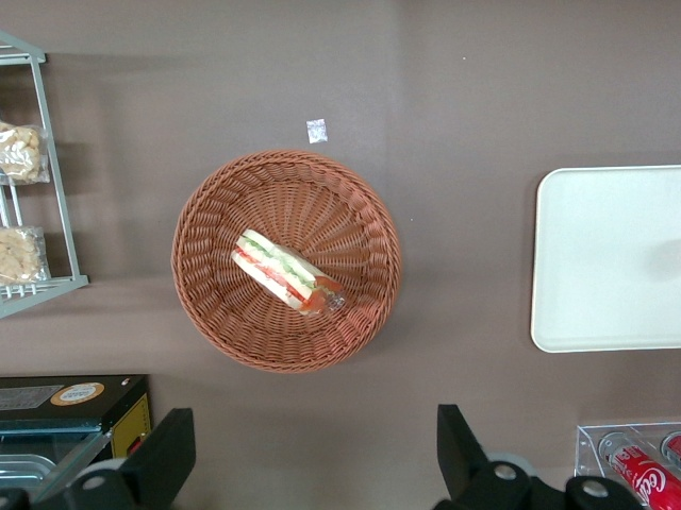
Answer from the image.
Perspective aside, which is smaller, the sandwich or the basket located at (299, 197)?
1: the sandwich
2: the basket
1

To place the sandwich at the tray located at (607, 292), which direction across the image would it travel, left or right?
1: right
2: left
1

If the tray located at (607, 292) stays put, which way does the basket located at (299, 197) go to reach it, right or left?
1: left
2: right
2

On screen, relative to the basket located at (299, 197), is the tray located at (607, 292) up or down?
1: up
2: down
2

